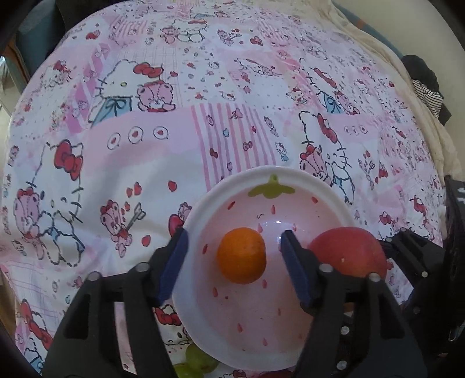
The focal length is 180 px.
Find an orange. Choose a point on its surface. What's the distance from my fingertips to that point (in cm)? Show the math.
Where the fingertips would meet: pixel (233, 233), depth ≈ 13.1 cm
Orange: pixel (241, 255), depth ≈ 11.6 cm
Forward = object depth - fingertip depth = 11.6 - 13.1 = -1.5 cm
Right of the fingertips ≈ 0.6 cm
Down from the fingertips ≈ 1.2 cm
Total distance = √(forward² + right² + down²) = √((-1.5)² + 0.6² + 1.2²) = 2.0 cm
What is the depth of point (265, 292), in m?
0.146
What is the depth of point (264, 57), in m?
0.260
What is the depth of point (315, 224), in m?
0.181
